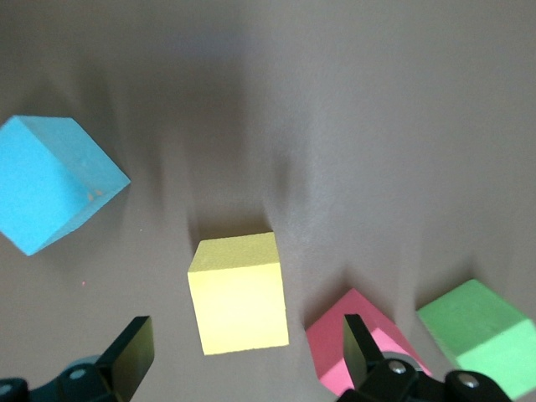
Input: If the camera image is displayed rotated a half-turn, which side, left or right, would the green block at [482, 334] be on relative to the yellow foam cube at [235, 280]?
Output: left
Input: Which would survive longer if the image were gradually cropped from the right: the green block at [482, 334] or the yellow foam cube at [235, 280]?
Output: the yellow foam cube
